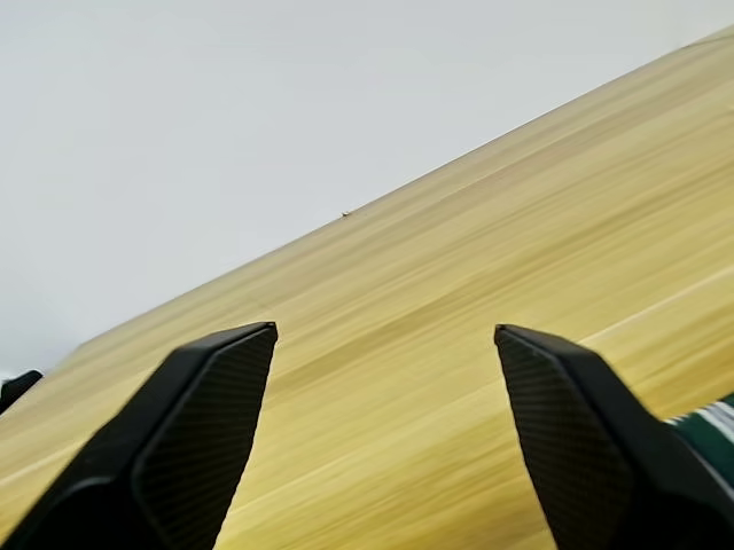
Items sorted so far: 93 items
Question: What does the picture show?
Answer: Two black gripper fingers are over a light wood-grain surface, with a pale wall behind and a bit of striped green material at the right edge.

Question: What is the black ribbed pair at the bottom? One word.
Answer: Gripper

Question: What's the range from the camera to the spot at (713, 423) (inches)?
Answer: 5.6 in.

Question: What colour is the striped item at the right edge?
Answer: It is dark green with white stripes.

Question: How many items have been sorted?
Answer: 93 items

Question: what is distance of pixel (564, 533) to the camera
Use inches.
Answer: 2.6 in.

